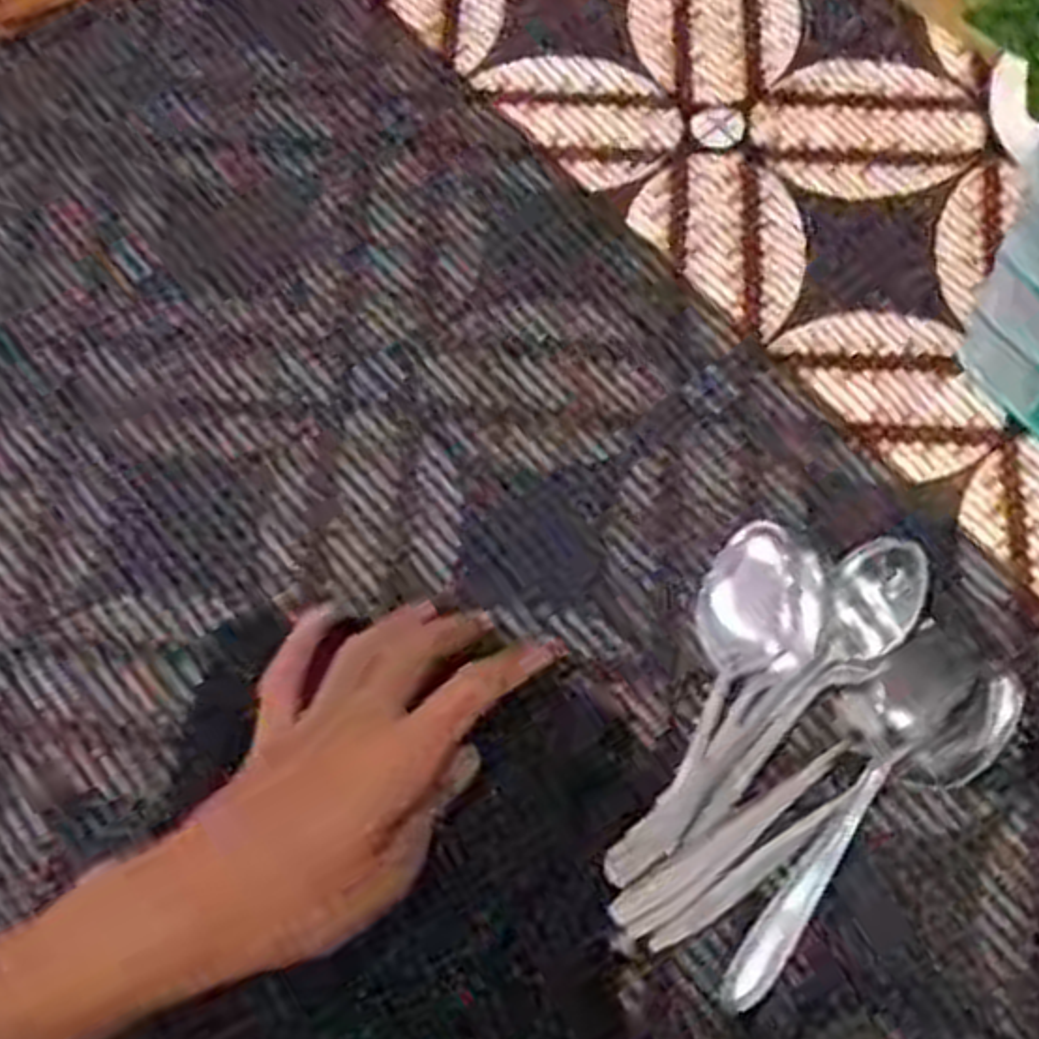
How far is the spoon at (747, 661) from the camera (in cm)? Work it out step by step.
Edges: (775, 521), (620, 892)
Physical size across the view ≈ 16.0 cm
Size in pixels = √((775 − 620)² + (892 − 521)²) = 402 px
Focal length ≈ 1480 px
Distance from the camera = focal length × physical size ÷ size in pixels = 1480 × 16.0 ÷ 402 = 58.9 cm
